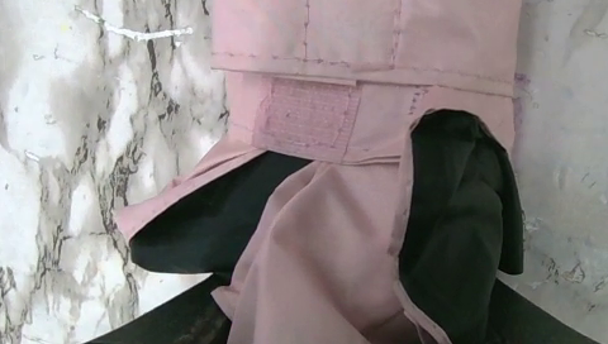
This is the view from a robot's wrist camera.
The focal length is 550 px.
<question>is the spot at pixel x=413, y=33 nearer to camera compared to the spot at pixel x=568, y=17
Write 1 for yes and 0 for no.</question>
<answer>1</answer>
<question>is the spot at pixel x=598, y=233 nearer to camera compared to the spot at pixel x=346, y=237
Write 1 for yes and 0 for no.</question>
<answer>0</answer>
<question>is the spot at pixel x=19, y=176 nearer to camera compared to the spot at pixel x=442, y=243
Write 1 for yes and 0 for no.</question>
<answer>0</answer>
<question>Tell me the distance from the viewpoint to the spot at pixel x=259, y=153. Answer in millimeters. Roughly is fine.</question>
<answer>About 95 millimetres</answer>
